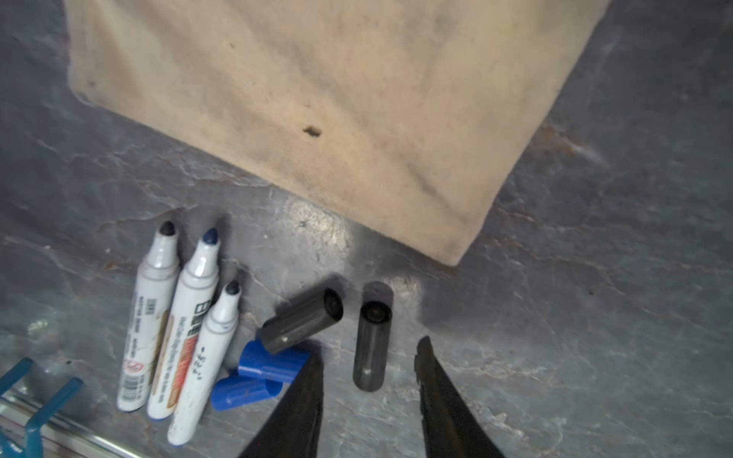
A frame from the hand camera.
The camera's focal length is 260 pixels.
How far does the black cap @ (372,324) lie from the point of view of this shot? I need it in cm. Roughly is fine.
10
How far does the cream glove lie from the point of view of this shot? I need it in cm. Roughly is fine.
7
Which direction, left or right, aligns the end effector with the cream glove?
left
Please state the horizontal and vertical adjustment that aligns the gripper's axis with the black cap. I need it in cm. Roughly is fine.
0 right / 1 up
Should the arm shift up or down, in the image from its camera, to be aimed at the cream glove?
up
